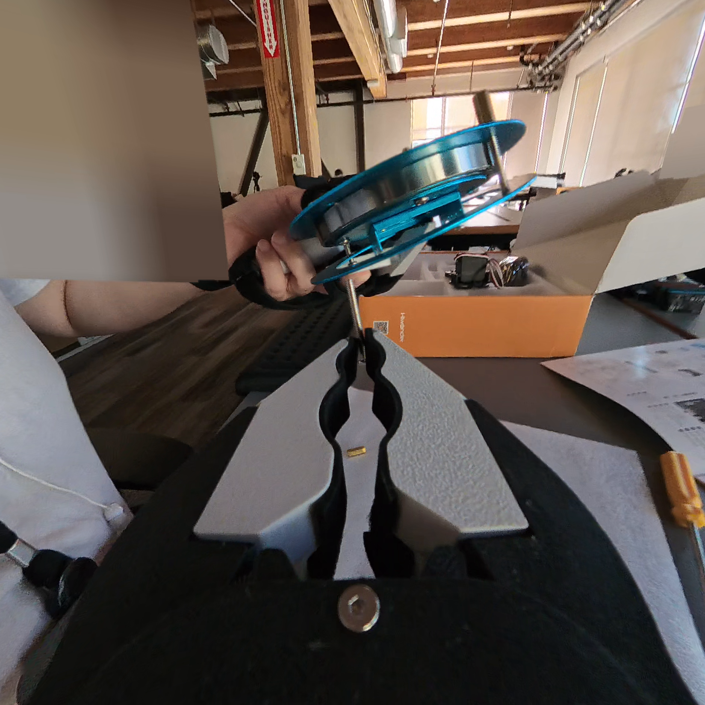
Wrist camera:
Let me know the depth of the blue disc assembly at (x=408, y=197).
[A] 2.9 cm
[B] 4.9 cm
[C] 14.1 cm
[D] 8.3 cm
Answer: C
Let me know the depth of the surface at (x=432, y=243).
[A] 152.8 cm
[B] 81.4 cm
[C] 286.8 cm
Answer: A
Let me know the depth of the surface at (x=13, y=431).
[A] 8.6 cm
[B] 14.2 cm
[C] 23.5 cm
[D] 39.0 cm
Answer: C
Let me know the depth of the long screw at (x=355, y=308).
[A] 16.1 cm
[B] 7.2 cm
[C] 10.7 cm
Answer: A
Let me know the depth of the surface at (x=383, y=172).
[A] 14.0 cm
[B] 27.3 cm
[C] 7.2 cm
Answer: A
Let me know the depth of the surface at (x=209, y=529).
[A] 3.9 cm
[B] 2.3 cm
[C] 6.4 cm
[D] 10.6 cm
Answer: C
